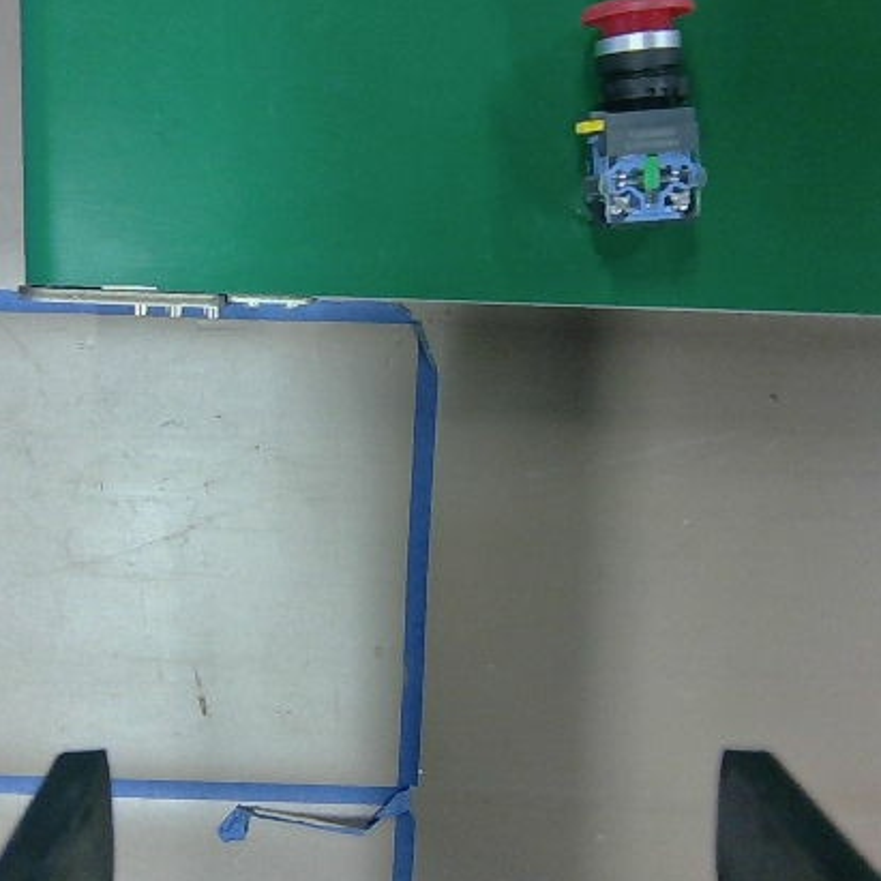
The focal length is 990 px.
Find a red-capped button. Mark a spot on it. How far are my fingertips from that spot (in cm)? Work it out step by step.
Where the fingertips would meet: pixel (423, 770), depth ≈ 16.0 cm
Red-capped button: pixel (633, 13), depth ≈ 35.4 cm
Forward = object depth - fingertip depth = 35.4 - 16.0 = 19.4 cm
Right of the fingertips ≈ 9.0 cm
Down from the fingertips ≈ -20.0 cm
Total distance = √(forward² + right² + down²) = √(19.4² + 9.0² + (-20.0)²) = 29.3 cm
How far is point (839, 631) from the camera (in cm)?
47.8
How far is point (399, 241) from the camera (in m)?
0.380
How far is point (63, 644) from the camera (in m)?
0.481
